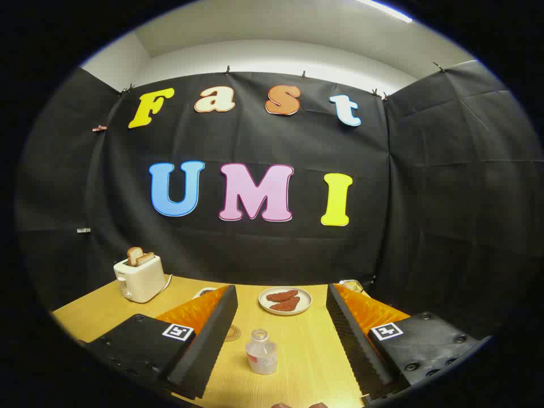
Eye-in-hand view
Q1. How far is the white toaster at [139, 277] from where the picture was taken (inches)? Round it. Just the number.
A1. 19

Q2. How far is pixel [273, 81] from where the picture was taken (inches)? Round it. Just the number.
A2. 37

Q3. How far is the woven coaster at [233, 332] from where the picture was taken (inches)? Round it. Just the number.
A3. 16

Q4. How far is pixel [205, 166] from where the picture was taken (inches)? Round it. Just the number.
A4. 34

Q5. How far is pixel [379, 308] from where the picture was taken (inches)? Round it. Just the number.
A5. 3

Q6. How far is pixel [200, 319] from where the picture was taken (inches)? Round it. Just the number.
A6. 3

